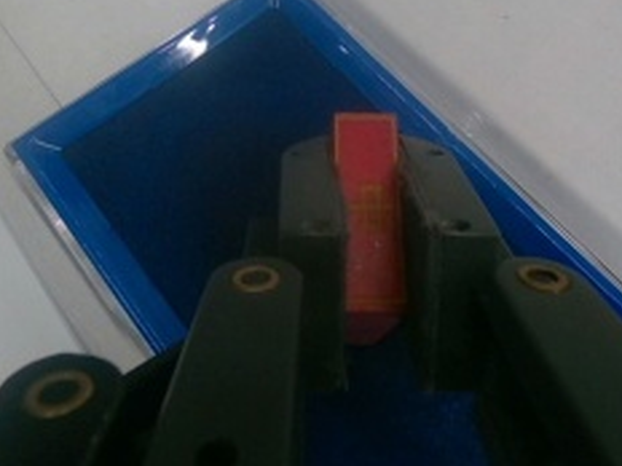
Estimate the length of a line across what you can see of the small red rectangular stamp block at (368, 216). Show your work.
True size: about 3.9 cm
Opposite edges: (364, 112), (374, 340)
Size in the image = sqrt((374 - 364)^2 + (340 - 112)^2) = 228 px
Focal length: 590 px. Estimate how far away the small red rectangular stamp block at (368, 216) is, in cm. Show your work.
Depth = focal length * true size / size in the image = 590 * 3.9 / 228 = 10.1 cm
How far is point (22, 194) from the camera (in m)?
0.150
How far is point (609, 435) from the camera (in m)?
0.047
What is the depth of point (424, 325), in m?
0.078
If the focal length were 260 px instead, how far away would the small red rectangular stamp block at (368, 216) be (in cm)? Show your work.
Depth = focal length * true size / size in the image = 260 * 3.9 / 228 = 4.4 cm
